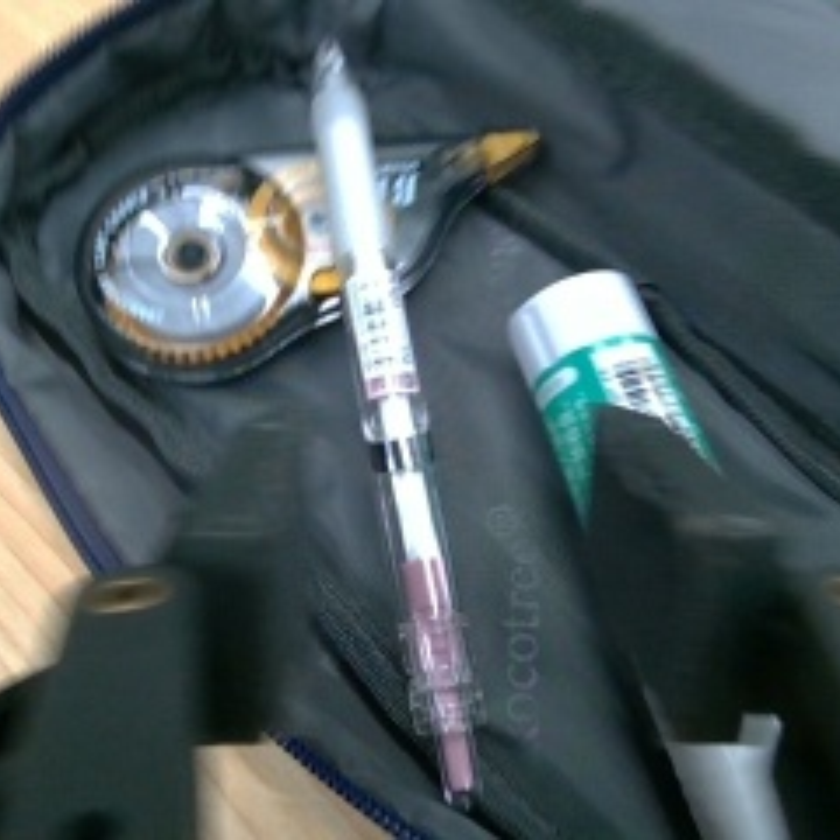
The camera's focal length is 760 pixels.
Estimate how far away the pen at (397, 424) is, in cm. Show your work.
Real size ≈ 1.1 cm
Endpoints: (367, 430), (425, 420)
Size in the image = sqrt((425 - 367)^2 + (430 - 420)^2) = 59 px
Distance from the camera = focal length * real size / size in the image = 760 * 1.1 / 59 = 14.2 cm
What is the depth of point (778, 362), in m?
0.149
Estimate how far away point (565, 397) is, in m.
0.136
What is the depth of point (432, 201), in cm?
16.1
